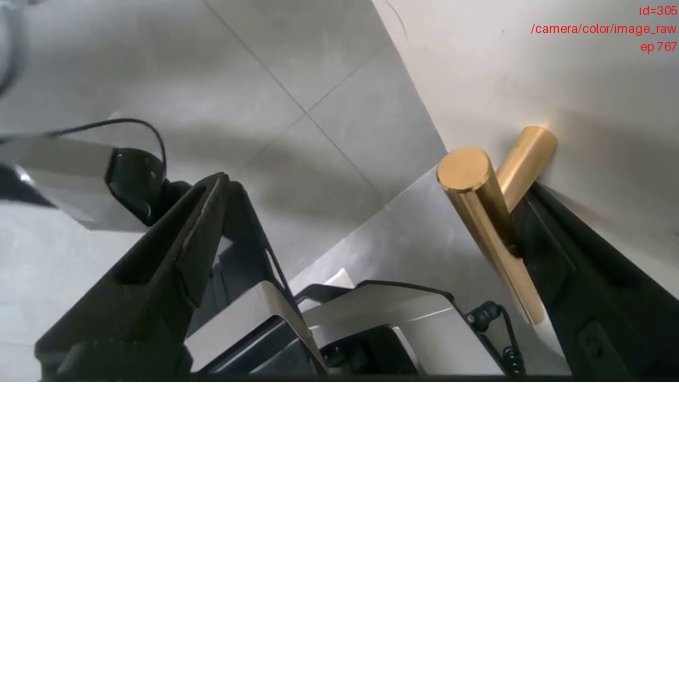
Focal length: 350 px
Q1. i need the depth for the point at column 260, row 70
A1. around 56.2 centimetres

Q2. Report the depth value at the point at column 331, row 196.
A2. around 82.6 centimetres

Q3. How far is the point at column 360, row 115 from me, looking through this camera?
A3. around 68.9 centimetres

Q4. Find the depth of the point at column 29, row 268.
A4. around 62.0 centimetres

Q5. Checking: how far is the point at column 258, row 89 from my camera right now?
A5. around 58.4 centimetres

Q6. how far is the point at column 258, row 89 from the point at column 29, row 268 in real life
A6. around 52.8 centimetres

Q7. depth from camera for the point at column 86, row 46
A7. around 46.4 centimetres

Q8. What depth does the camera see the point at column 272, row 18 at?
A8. around 51.2 centimetres

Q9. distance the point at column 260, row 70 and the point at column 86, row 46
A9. around 23.5 centimetres

